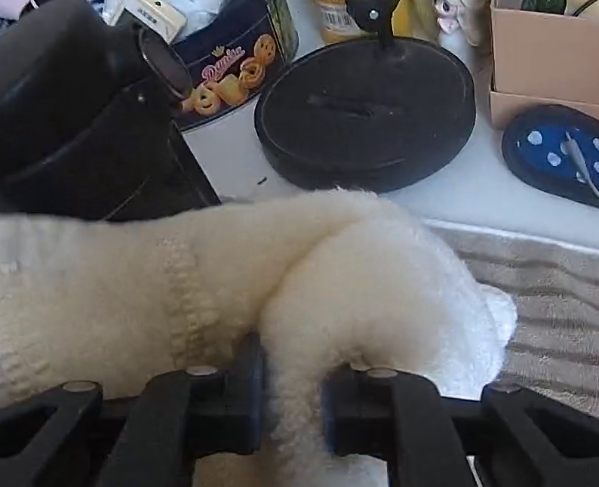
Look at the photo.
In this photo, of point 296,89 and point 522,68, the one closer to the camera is point 522,68.
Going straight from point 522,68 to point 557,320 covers 163 millimeters.
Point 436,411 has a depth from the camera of 85 millimeters.
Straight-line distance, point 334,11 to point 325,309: 386 millimeters.
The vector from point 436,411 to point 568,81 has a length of 304 millimeters.
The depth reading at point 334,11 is 443 millimeters.
